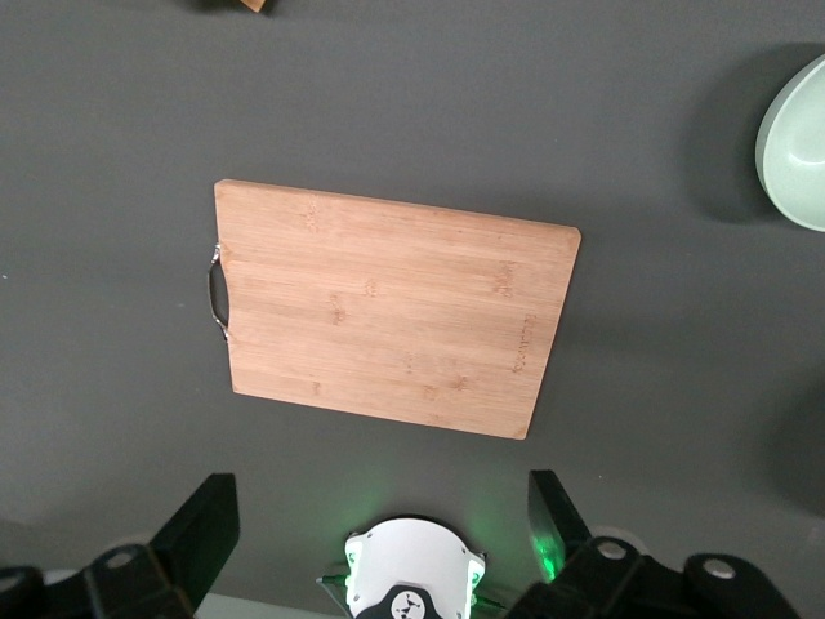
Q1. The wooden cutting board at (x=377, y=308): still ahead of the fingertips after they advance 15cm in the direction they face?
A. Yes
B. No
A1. A

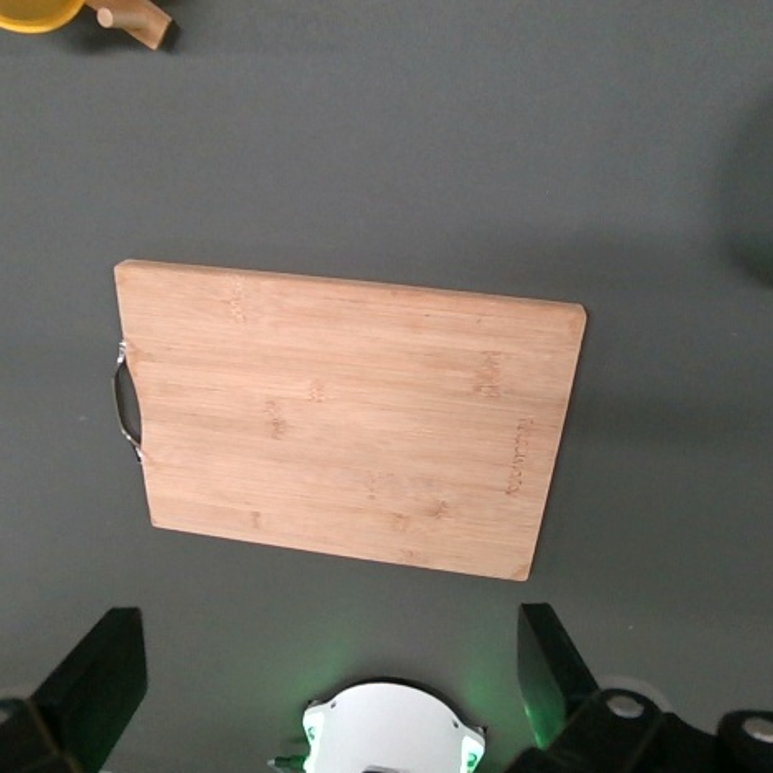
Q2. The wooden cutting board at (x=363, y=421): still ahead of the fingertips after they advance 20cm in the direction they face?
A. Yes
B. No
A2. A

